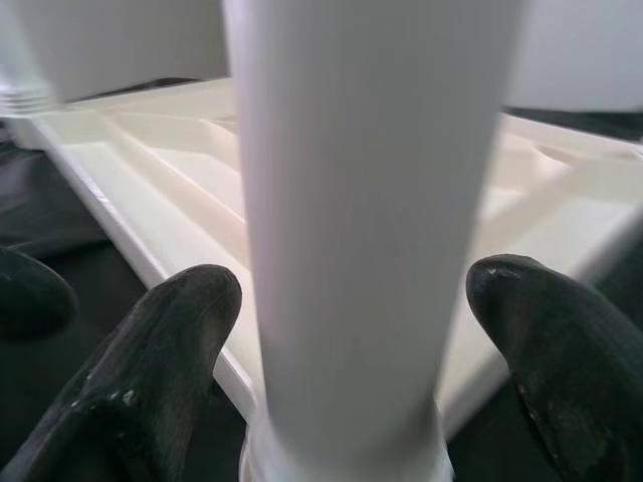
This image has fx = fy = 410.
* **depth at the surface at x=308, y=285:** 0.072 metres
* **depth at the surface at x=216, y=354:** 0.081 metres
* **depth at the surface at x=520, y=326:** 0.077 metres
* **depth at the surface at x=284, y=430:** 0.090 metres
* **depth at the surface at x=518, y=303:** 0.078 metres
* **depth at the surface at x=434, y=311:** 0.081 metres
